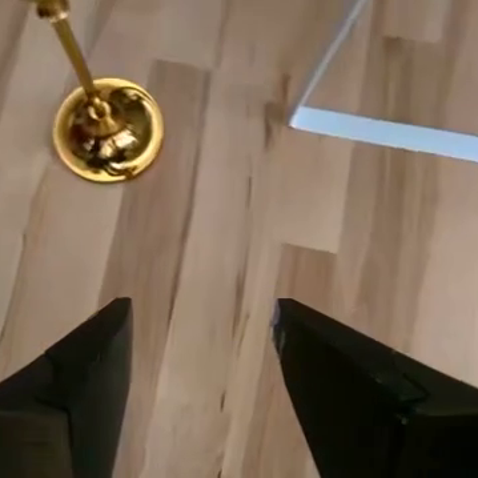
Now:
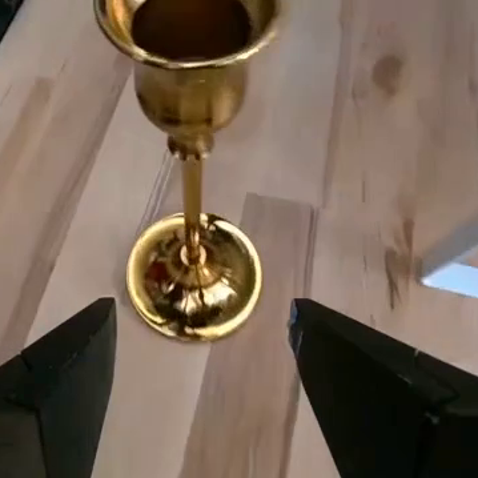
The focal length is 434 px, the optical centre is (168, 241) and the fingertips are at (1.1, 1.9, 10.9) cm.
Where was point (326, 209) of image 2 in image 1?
[219, 70]
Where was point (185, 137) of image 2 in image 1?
[45, 2]
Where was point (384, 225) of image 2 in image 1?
[265, 81]
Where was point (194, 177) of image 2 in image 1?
[68, 39]
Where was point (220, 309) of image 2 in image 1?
[126, 149]
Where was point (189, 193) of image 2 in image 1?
[71, 55]
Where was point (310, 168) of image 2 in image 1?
[207, 34]
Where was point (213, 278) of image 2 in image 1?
[119, 127]
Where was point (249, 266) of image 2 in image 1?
[147, 121]
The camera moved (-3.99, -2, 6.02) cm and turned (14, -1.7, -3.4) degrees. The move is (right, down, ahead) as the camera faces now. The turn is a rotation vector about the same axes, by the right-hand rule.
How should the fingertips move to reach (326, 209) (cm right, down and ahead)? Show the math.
Same point in image 1: (219, 70)
Lens distortion: small
With the camera's turn undone = (219, 70) rotated by (-14, 1.7, 3.4) degrees = (235, 187)
Shift in x = 235 − 326 = -91 px
Pixels from centre = 235 − 168 = 67 px
Depth = (focal length × move right − pixels from centre × move ahead) ÷ shift = (434 × (-3.99) − 67 × 6.02) ÷ (-91) = (-1731.66 − 403.34) ÷ (-91) = -2135 ÷ (-91) = 23.5 cm
Right of the camera = (x − centre x) × depth ÷ focal length = (326 − 168) × 23.5 ÷ 434 = 8.6 cm
Down from the camera = (y − centre y) × depth ÷ focal length = (209 − 241) × 23.5 ÷ 434 = -1.7 cm
From the fingertips = (right, down, depth) − fingertips = (8.6, -1.7, 23.5) − (1.1, 1.9, 10.9) = (7.5, -3.6, 12.6) cm
Would the fingertips close on that exact spot? no
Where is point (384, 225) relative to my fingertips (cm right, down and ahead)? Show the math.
Same point in image 1: (265, 81)
Lens distortion: small
With the camera's turn undone = (265, 81) rotated by (-14, 1.7, 3.4) degrees = (279, 199)
Shift in x = 279 − 384 = -105 px
Pixels from centre = 279 − 168 = 111 px
Depth = (focal length × move right − pixels from centre × move ahead) ÷ shift = (434 × (-3.99) − 111 × 6.02) ÷ (-105) = (-1731.66 − 668.22) ÷ (-105) = -2399.88 ÷ (-105) = 22.9 cm
Right of the camera = (x − centre x) × depth ÷ focal length = (384 − 168) × 22.9 ÷ 434 = 11.4 cm
Down from the camera = (y − centre y) × depth ÷ focal length = (225 − 241) × 22.9 ÷ 434 = -0.8 cm
From the fingertips = (right, down, depth) − fingertips = (11.4, -0.8, 22.9) − (1.1, 1.9, 10.9) = (10.3, -2.7, 12.0) cm
Would the fingertips close on that exact spot? no
